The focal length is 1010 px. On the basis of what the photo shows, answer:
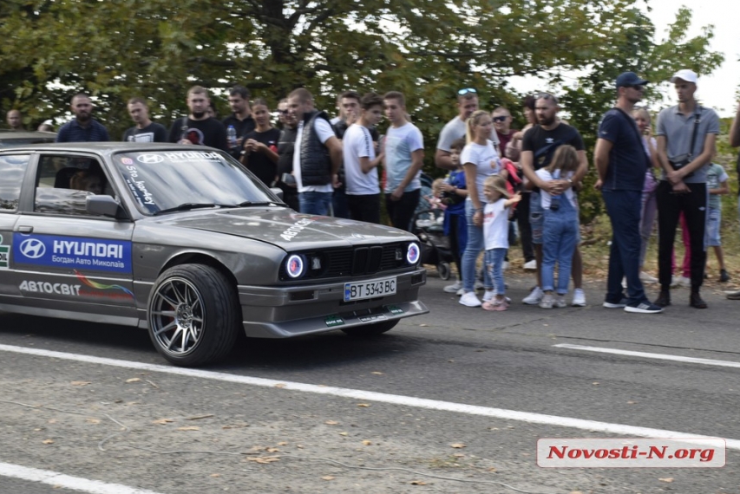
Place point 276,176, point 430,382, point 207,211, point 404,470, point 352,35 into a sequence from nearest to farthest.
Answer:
1. point 404,470
2. point 430,382
3. point 207,211
4. point 276,176
5. point 352,35

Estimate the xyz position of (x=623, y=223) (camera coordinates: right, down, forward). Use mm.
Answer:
(2346, -221, 9378)

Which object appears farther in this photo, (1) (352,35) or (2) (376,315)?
(1) (352,35)

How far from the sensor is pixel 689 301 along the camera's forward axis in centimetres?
986

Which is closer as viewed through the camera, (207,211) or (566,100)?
(207,211)

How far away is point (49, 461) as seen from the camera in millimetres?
4808

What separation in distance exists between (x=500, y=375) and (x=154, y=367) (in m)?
2.33

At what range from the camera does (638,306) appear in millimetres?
9371

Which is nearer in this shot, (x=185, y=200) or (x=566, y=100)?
(x=185, y=200)

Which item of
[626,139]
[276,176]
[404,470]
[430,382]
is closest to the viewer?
[404,470]

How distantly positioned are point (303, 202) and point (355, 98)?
58.9 inches

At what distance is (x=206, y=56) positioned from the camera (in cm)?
1535

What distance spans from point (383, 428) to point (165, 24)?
32.6ft

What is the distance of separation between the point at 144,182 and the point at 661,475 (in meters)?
4.54

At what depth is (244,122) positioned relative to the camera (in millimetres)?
11497

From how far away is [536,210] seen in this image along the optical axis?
9.80 m

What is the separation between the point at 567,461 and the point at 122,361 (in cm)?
355

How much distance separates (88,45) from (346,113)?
5.74 m

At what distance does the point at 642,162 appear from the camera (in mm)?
9346

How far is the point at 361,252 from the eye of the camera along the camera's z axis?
7078 millimetres

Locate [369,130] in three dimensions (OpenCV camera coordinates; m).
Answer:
(-0.01, -1.23, 10.64)

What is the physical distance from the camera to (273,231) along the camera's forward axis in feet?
22.8

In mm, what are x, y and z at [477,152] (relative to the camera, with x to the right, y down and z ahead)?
(1018, -899, 9579)
